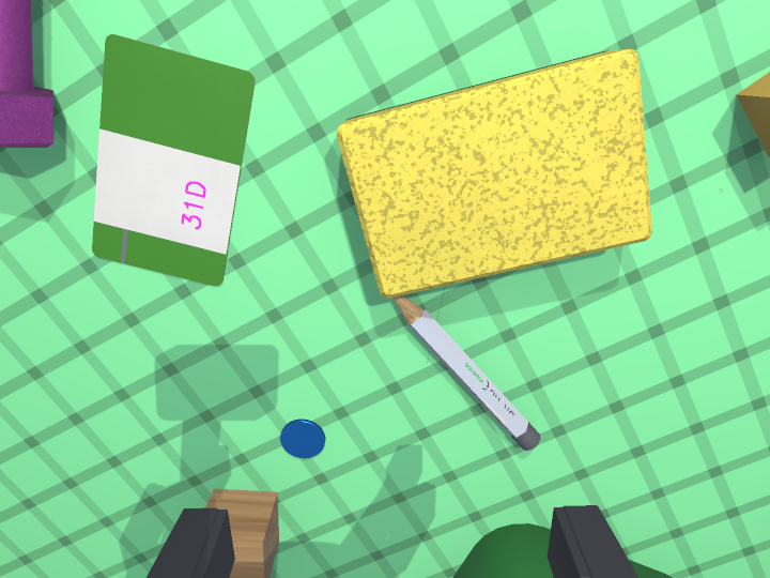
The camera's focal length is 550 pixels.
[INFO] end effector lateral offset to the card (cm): left: 8
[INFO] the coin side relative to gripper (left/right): left
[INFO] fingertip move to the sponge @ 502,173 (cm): right: 4, then up: 7, then forward: 9
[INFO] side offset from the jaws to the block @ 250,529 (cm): left: 6
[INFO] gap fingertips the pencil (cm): 11
